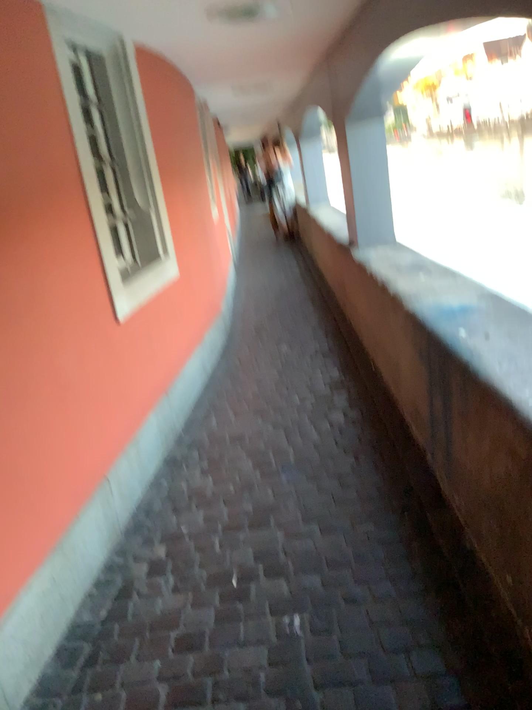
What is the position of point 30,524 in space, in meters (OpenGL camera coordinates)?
(-0.71, -0.53, -1.77)

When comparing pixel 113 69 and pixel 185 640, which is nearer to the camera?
pixel 185 640

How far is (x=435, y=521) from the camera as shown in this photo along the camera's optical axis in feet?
6.95

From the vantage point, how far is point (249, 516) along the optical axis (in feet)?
7.63

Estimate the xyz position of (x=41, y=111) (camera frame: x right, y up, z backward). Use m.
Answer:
(-0.80, 0.84, -2.09)

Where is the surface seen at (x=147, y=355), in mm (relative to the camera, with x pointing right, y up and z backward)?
(-595, -39, -2965)

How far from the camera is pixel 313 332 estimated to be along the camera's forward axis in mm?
4492

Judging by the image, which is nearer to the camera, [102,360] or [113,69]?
[102,360]

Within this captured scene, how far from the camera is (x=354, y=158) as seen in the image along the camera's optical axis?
13.3ft

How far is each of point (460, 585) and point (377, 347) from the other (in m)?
1.69

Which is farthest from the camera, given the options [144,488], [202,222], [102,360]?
[202,222]

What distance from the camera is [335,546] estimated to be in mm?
2072

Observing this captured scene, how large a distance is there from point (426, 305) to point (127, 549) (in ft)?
5.16

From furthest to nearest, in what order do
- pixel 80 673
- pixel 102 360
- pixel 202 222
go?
pixel 202 222
pixel 102 360
pixel 80 673

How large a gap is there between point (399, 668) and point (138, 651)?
764 millimetres

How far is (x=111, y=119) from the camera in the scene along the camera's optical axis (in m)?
3.07

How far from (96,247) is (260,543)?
1364 millimetres

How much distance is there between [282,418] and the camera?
3145mm

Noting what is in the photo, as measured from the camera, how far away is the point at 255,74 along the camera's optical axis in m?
4.39

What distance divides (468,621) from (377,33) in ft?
7.50

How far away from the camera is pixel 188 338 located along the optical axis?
373 cm

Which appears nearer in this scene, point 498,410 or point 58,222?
point 498,410

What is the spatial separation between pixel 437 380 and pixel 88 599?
4.71 feet
